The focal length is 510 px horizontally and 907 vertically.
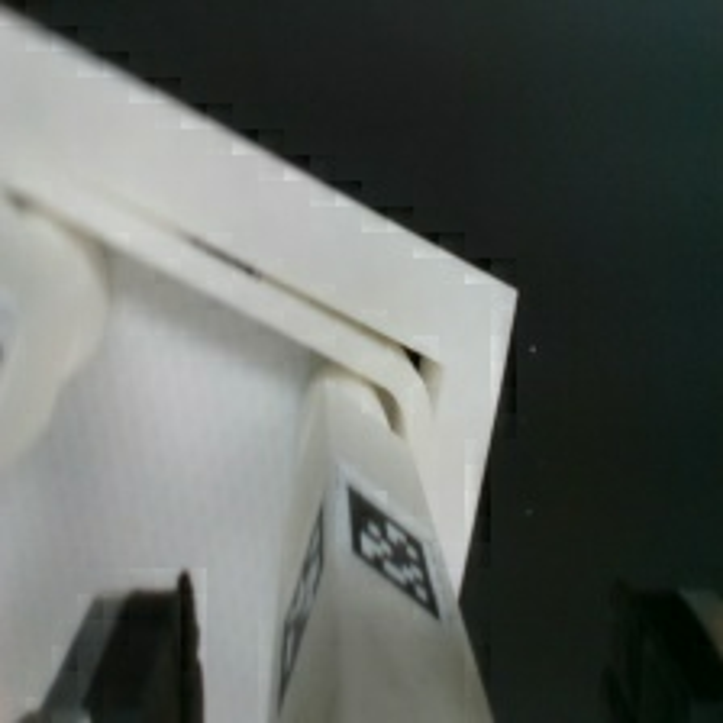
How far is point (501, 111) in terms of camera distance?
19.1cm

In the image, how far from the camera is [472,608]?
0.211 metres

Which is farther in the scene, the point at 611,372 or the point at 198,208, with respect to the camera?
the point at 611,372

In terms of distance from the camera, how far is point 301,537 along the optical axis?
10.9 centimetres

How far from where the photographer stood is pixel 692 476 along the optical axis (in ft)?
0.713

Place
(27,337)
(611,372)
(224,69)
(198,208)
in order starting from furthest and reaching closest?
(611,372)
(224,69)
(198,208)
(27,337)

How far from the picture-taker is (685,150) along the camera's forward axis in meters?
0.201

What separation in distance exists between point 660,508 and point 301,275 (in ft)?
0.538

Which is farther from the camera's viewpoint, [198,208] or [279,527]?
[279,527]

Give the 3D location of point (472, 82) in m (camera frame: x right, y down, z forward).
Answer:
(0.039, -0.057, 0.188)

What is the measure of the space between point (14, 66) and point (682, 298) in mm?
238

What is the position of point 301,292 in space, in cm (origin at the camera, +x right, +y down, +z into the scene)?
(-2.0, -1.1, 16.0)

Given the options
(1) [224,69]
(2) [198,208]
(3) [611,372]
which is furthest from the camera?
(3) [611,372]

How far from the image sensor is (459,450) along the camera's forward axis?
0.171m

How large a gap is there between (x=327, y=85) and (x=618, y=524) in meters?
0.156

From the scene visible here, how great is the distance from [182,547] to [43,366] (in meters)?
0.067

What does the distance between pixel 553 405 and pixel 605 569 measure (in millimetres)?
49

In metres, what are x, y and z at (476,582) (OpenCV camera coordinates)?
(0.045, 0.052, 0.210)

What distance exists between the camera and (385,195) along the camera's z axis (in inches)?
7.41

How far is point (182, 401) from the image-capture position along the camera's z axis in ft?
0.602

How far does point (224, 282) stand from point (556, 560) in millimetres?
149

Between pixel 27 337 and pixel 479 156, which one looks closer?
pixel 27 337

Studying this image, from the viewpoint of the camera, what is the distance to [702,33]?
197mm
